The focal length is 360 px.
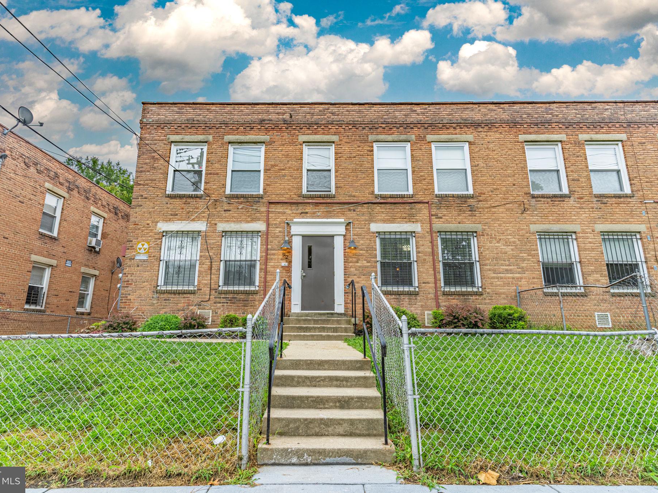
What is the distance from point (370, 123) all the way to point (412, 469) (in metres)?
9.94

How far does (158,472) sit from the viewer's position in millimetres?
3347

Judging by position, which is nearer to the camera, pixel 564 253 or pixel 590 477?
pixel 590 477

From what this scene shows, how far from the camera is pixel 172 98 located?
11.3 meters

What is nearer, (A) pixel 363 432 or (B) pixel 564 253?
(A) pixel 363 432

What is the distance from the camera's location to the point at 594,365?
6228mm

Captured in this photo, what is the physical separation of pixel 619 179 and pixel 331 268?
366 inches

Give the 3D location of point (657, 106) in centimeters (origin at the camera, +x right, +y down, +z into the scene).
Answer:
(1021, -439, 1164)

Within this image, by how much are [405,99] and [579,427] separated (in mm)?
10043

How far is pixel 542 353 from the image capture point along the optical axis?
22.7ft

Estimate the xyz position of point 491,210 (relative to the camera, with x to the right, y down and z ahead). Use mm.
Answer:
(4798, -1065, 10886)

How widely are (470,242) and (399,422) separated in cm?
759

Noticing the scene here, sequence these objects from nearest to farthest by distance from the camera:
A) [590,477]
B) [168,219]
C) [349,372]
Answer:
[590,477] < [349,372] < [168,219]

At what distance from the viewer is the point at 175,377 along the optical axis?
5.47 metres

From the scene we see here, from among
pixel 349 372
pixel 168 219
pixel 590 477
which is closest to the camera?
pixel 590 477

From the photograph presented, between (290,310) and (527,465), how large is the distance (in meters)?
7.00

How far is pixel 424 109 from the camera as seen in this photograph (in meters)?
11.5

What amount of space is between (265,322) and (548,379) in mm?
4381

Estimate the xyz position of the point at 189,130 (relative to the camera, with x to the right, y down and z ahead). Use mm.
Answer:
(-4404, -3669, 11170)

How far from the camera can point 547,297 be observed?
1030cm

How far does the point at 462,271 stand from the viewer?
10.6 m

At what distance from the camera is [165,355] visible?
20.8 feet

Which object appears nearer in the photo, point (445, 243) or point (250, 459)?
point (250, 459)
